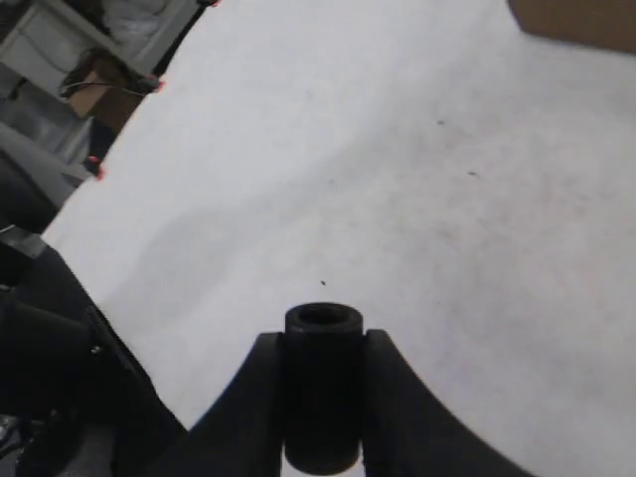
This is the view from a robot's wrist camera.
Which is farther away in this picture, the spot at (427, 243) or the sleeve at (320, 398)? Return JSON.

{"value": "spot at (427, 243)"}

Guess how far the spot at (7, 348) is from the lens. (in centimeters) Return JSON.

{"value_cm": 40.7}

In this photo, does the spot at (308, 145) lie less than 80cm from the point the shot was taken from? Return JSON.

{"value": true}

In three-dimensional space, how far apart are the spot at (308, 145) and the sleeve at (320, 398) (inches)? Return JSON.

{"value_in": 13.7}

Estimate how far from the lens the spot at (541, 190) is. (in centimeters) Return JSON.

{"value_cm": 29.9}

